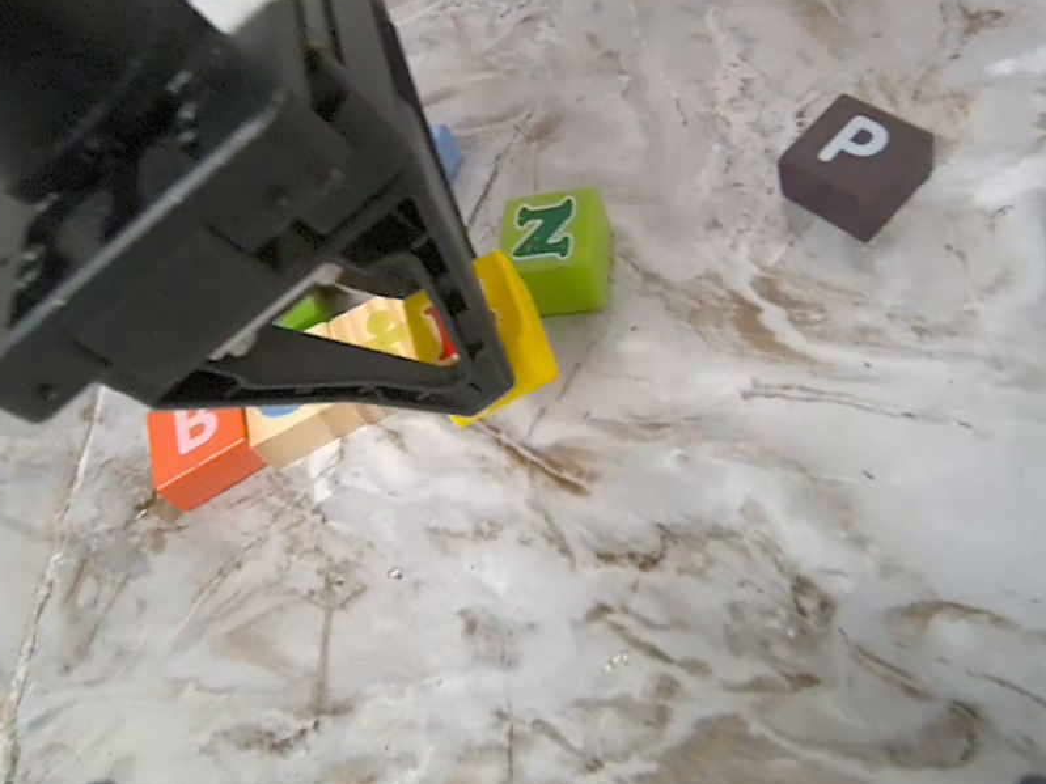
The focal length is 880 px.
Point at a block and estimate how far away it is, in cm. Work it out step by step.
Position in the image: (862, 159)
Opposite edges: (825, 219), (885, 111)
Span in pixels = sqrt((885 - 825)**2 + (219 - 111)**2) = 124 px
True span ~ 3.2 cm
Depth = focal length * true span / span in pixels = 880 * 3.2 / 124 = 22.7 cm
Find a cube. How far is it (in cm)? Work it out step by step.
Position in the image: (198, 437)
Opposite edges: (153, 463), (253, 451)
Span in pixels = sqrt((253 - 153)**2 + (463 - 451)**2) = 101 px
True span ~ 3.0 cm
Depth = focal length * true span / span in pixels = 880 * 3.0 / 101 = 26.1 cm
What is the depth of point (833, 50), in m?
0.280
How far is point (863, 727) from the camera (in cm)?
17.8
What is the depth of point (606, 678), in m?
0.198
